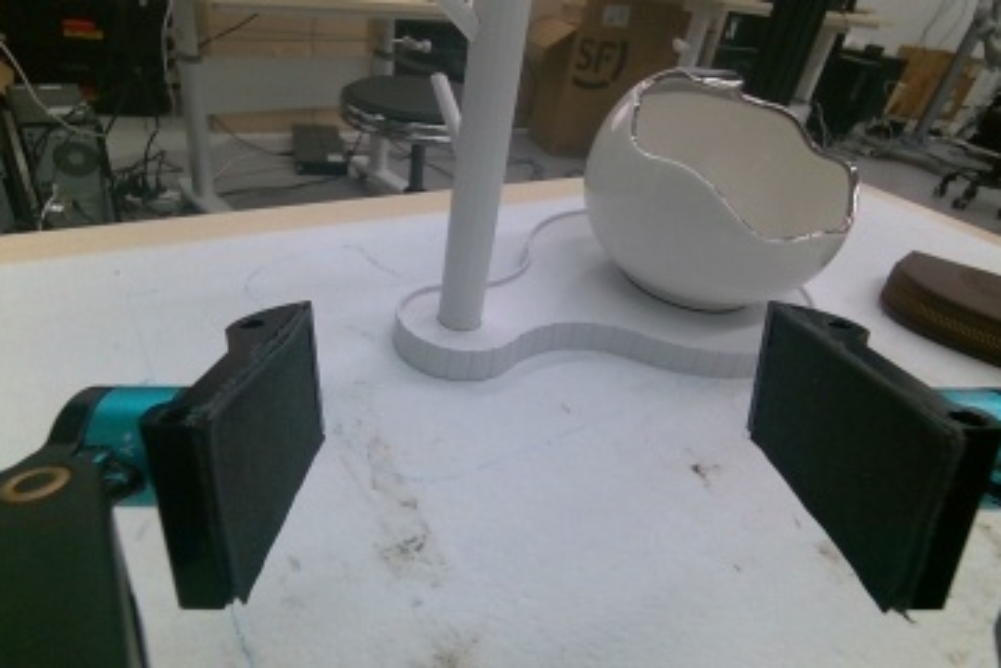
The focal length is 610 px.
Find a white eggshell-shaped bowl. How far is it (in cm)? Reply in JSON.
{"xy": [713, 196], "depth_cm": 26.1}
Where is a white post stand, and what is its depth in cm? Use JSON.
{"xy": [485, 168], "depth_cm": 23.6}
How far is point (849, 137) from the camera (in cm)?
347.4
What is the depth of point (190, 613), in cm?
16.3
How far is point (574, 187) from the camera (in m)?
0.508
